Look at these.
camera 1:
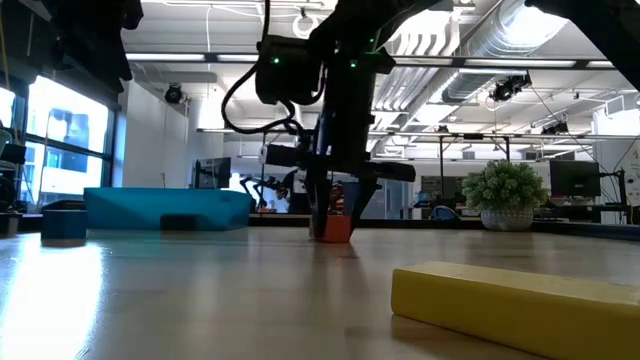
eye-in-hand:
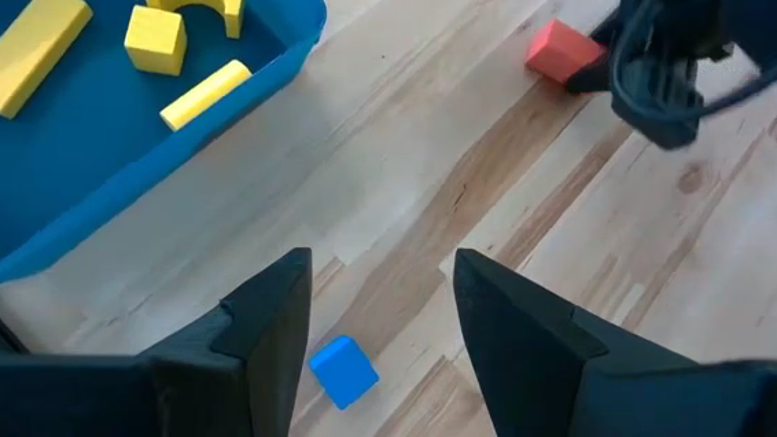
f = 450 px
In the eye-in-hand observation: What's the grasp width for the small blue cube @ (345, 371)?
about 1.2 inches
